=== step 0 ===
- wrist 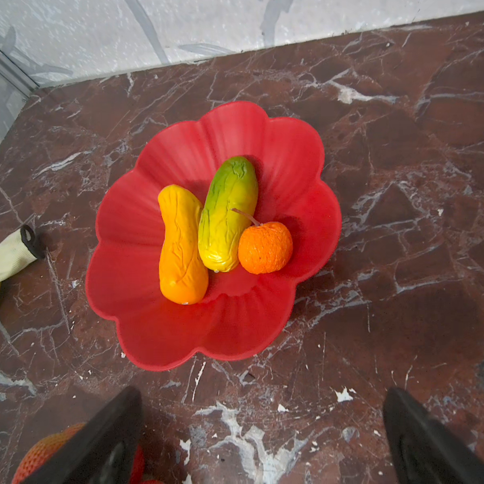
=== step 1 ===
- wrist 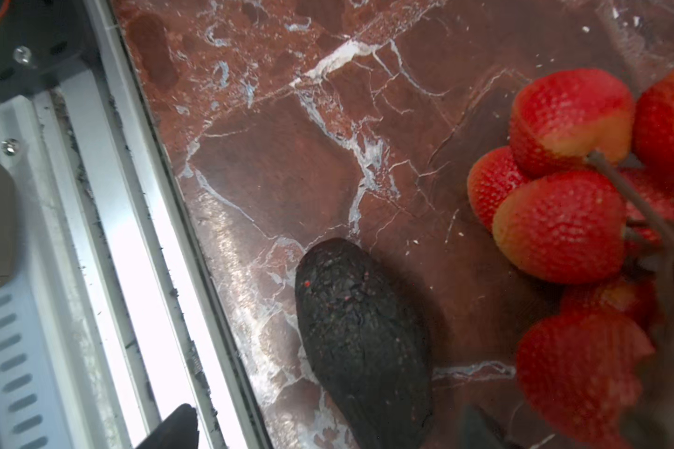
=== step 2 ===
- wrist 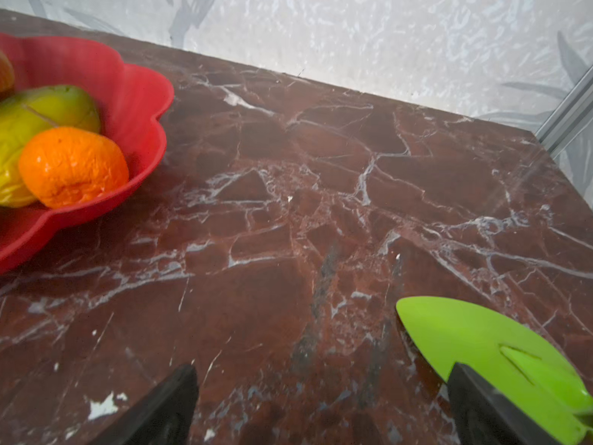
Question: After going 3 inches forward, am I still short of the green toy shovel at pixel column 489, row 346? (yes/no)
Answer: no

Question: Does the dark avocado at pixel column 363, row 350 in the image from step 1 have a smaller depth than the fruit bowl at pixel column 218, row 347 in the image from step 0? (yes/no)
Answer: yes

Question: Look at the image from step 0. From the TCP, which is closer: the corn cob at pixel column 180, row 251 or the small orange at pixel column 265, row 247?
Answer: small orange

